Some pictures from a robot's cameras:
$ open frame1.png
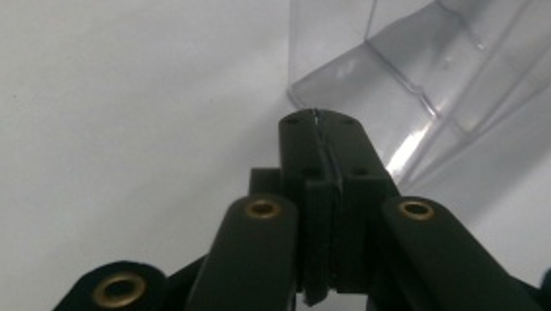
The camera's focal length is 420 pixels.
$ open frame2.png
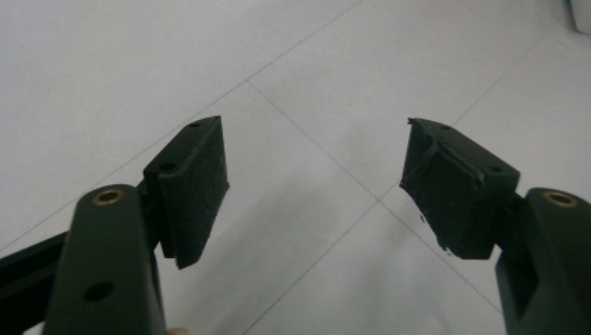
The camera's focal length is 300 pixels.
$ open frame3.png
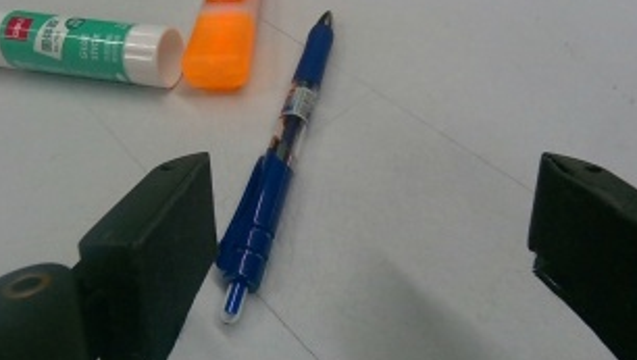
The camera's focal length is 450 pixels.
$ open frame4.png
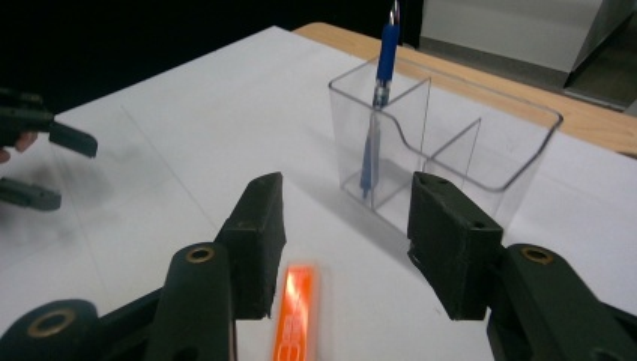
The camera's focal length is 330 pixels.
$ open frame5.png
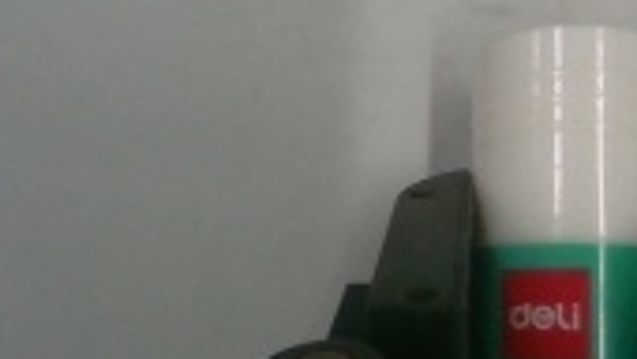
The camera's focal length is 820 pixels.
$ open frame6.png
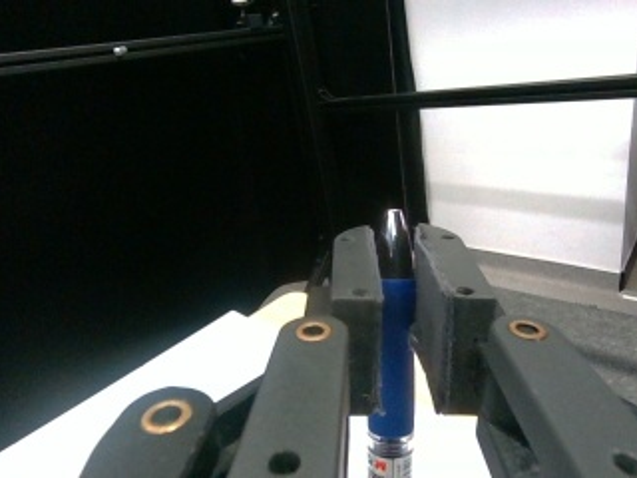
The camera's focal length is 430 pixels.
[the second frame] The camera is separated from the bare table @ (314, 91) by 15.9 cm.
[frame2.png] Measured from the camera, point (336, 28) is 17.7 cm away.
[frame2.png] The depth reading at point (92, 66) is 16.9 cm.
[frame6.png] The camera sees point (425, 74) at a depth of 157.4 cm.
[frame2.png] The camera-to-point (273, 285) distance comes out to 11.9 cm.
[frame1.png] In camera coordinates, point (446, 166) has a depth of 14.7 cm.
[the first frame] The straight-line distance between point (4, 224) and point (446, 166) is 14.9 cm.
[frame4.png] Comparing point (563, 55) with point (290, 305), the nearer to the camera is point (290, 305).
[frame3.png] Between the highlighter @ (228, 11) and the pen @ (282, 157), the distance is 8.1 cm.
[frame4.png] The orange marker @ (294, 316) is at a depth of 19.8 cm.
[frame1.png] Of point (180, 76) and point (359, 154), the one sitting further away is point (180, 76).
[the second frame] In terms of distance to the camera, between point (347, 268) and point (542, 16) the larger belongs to point (542, 16).
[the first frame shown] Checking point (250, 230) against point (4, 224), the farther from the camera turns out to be point (4, 224).
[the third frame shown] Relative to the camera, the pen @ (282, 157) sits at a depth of 16.1 cm.
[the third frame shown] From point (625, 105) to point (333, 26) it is 13.4 cm.
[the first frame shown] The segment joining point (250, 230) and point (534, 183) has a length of 11.7 cm.
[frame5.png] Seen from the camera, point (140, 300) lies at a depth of 11.5 cm.
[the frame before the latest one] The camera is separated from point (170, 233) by 11.7 cm.
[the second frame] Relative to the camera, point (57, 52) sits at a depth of 17.4 cm.
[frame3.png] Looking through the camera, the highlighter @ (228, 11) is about 19.9 cm away.
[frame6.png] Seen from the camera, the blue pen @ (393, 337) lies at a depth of 9.7 cm.
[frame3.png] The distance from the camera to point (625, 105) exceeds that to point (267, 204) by 3.2 cm.
